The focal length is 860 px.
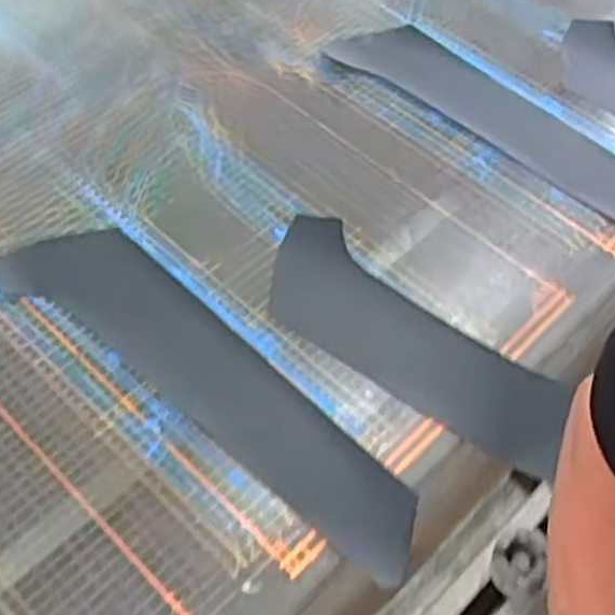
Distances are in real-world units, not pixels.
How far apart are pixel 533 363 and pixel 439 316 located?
0.088 meters

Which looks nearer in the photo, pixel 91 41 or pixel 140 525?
pixel 140 525

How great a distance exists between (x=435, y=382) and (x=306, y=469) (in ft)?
0.390

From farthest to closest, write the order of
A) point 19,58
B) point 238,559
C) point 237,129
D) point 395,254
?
point 19,58
point 237,129
point 395,254
point 238,559

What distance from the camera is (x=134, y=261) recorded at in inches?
29.69

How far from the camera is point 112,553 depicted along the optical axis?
24.16 inches

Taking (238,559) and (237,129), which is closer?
(238,559)

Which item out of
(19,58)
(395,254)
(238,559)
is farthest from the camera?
(19,58)

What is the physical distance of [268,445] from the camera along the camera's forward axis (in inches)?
25.44

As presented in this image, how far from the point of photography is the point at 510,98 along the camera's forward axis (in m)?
0.827

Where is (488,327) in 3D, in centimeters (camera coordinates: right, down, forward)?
(14.6, 1.6, 68.2)

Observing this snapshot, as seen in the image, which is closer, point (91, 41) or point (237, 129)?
point (237, 129)

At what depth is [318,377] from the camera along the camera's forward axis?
0.676 m

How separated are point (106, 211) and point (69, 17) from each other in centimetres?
28.0

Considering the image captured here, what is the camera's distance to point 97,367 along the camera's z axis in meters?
0.696

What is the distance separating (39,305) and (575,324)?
0.436 metres

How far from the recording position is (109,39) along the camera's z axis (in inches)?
36.00

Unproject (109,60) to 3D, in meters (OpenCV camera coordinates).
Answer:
(-0.198, -0.250, 0.899)

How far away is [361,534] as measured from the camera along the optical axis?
0.597 metres

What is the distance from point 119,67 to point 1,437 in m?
0.406

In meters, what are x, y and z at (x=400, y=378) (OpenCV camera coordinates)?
(0.074, 0.056, 0.669)

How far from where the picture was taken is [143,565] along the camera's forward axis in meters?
0.605

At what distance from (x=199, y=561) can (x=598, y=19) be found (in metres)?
0.655
